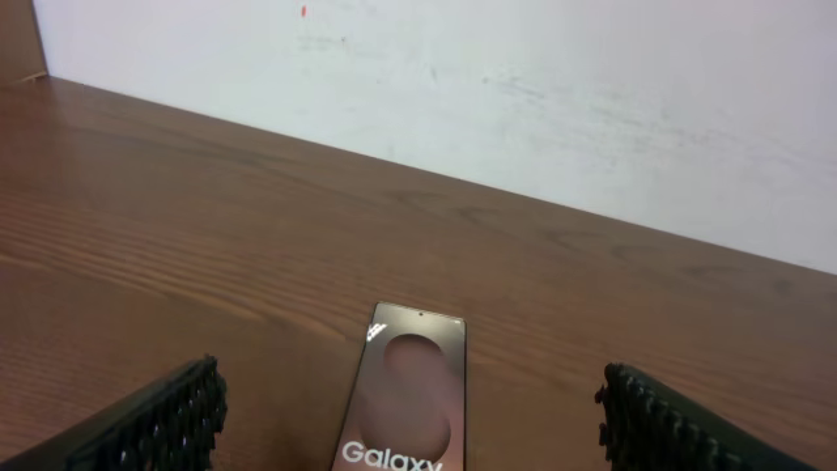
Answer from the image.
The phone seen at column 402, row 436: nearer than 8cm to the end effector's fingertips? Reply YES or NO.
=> NO.
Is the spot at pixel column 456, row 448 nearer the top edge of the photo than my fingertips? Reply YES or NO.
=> NO.
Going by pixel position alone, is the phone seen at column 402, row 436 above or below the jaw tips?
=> Below.
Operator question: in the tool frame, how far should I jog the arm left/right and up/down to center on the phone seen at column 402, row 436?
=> Left by 1.1cm, down by 14.7cm.
